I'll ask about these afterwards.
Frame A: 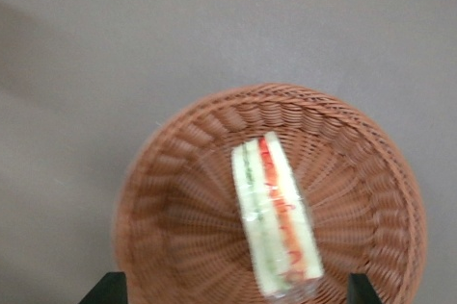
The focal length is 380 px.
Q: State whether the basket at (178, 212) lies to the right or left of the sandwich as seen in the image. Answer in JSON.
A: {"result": "left"}
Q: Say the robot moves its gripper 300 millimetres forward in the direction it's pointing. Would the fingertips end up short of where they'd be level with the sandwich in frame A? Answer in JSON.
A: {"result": false}
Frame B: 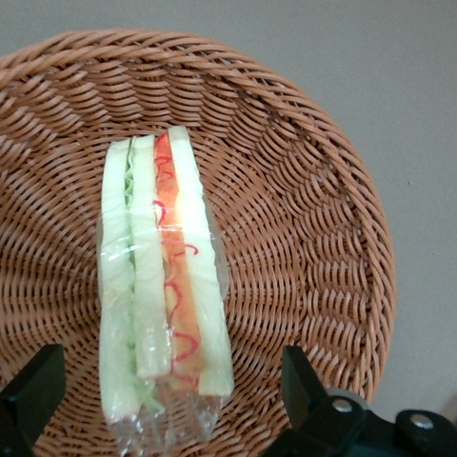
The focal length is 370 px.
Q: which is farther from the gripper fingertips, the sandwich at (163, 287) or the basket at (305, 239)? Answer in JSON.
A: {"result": "basket"}
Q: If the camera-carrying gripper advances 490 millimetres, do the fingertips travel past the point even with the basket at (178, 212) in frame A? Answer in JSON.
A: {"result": true}
